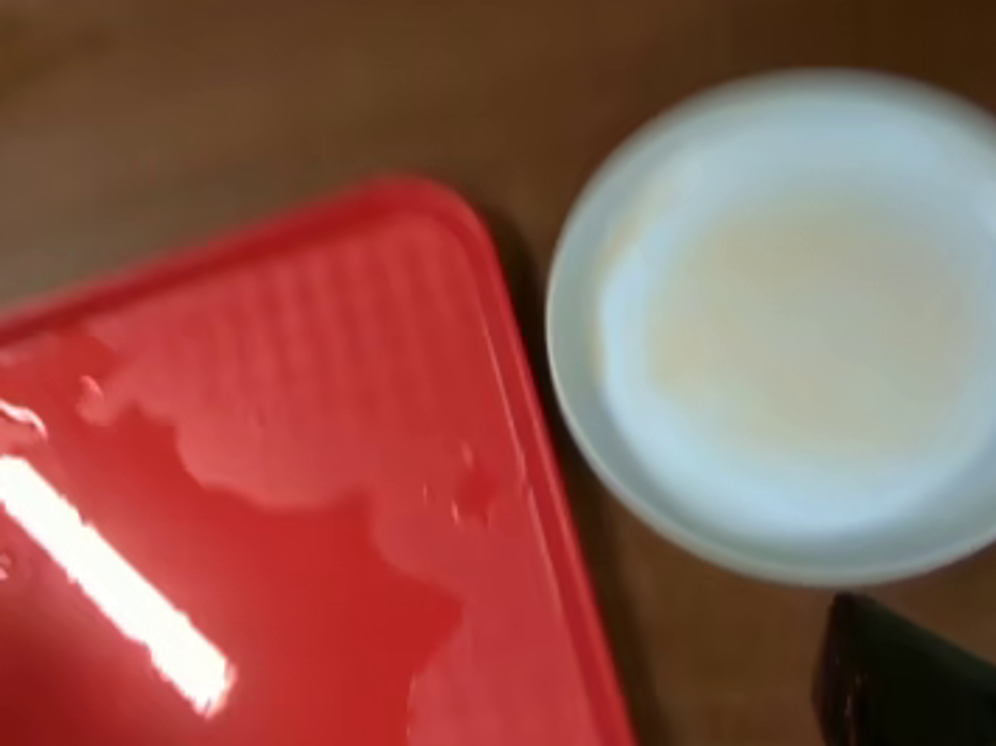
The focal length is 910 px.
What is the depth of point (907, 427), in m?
0.335
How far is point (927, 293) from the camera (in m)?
0.346
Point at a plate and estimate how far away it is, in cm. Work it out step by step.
Position in the image: (831, 290)
Edges: (833, 71), (833, 584)
Apparent size = 584 - 71 = 513 px
Actual size ~ 20.1 cm
Depth = focal length * actual size / apparent size = 910 * 20.1 / 513 = 35.7 cm
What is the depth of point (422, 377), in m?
0.400
